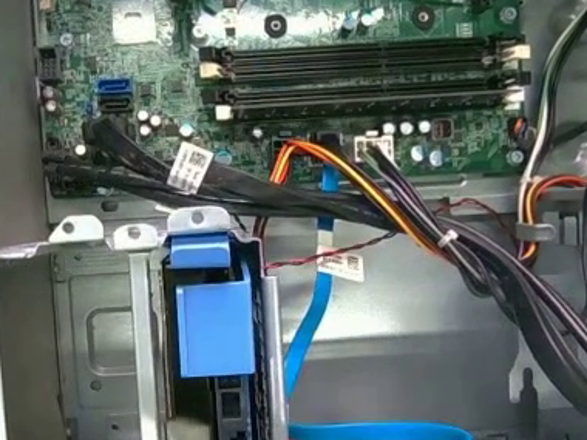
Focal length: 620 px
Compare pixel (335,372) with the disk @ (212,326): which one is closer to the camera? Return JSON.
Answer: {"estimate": "disk @ (212,326)"}
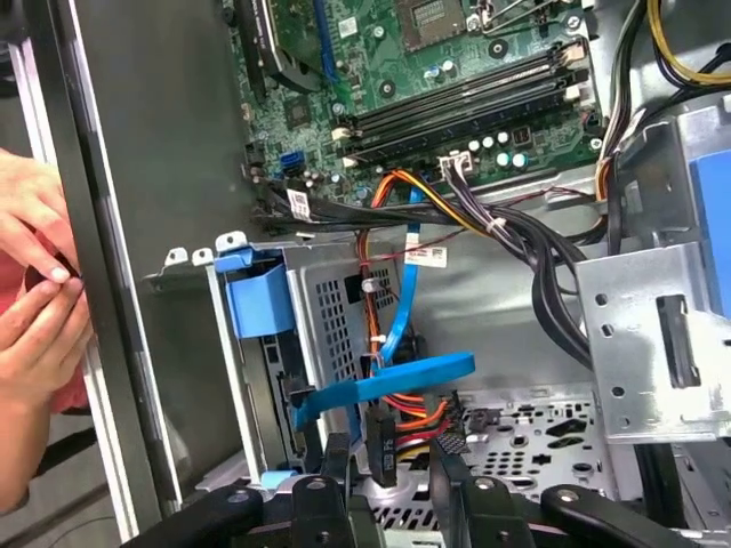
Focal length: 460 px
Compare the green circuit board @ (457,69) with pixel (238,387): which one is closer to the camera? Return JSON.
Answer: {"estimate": "pixel (238,387)"}
